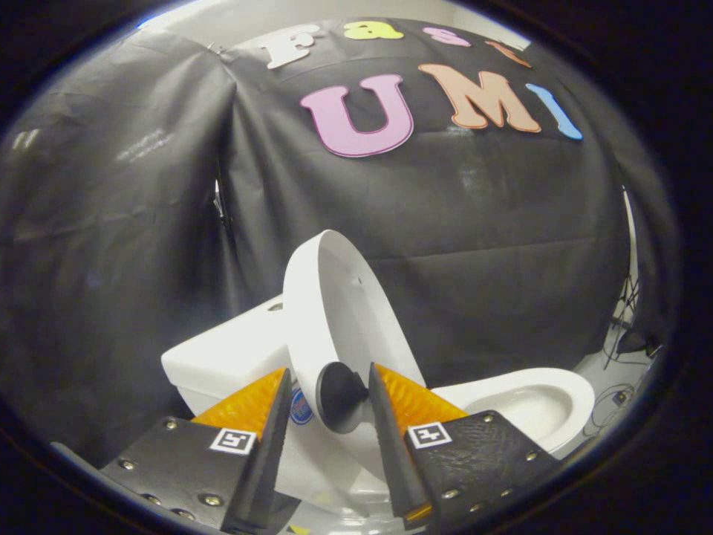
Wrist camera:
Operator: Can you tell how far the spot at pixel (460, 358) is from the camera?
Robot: 65.7 centimetres
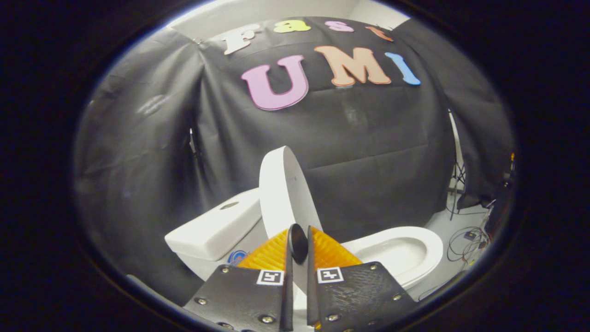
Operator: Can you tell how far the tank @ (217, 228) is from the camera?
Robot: 17.5 centimetres
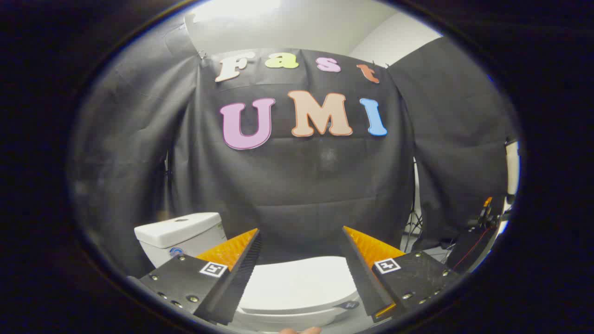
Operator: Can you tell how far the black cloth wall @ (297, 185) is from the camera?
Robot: 74.2 centimetres
